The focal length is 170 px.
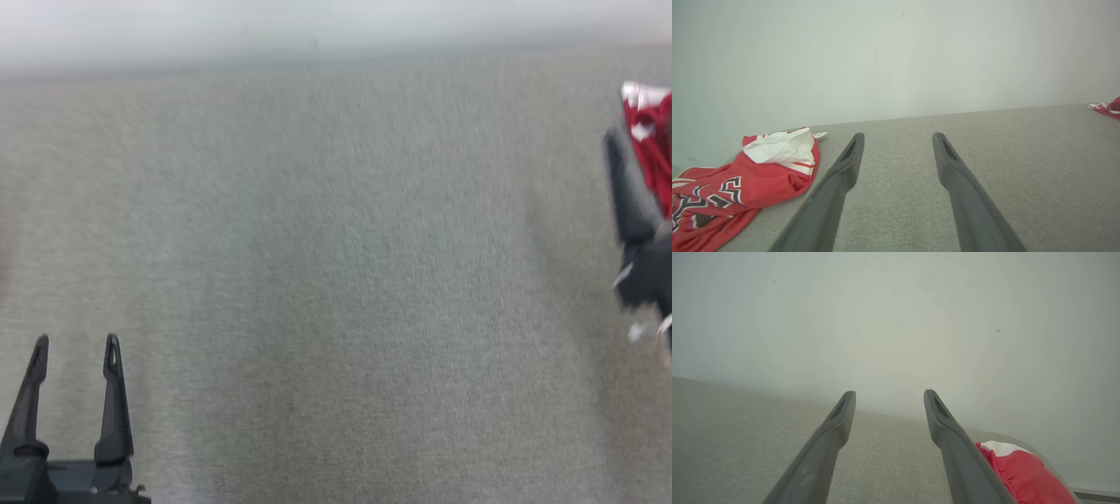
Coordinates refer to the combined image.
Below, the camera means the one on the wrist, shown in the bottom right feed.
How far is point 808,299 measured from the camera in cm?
43.4

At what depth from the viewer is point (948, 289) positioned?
1.274ft

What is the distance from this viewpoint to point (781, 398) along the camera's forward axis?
39.2 centimetres

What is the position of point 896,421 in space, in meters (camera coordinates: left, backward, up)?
(0.000, -0.374, -0.070)

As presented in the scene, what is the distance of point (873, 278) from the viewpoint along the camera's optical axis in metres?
0.398

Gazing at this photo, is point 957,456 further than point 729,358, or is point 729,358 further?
point 729,358

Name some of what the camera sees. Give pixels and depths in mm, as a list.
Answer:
- garment (1022,473): 246 mm

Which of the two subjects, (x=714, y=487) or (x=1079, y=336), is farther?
(x=1079, y=336)

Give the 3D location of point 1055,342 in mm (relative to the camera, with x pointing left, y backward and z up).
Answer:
(-387, -401, 116)

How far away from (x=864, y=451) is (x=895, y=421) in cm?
11.2

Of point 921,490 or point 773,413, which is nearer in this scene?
point 921,490

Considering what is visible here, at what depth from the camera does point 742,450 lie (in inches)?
9.52

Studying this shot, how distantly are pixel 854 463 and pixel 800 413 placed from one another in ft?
0.571

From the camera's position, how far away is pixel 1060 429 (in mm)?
484

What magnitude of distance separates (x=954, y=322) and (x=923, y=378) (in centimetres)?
15.9

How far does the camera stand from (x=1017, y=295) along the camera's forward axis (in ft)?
1.232

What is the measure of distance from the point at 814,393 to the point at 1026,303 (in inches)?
24.39

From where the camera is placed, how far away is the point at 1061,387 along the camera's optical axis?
0.438 metres
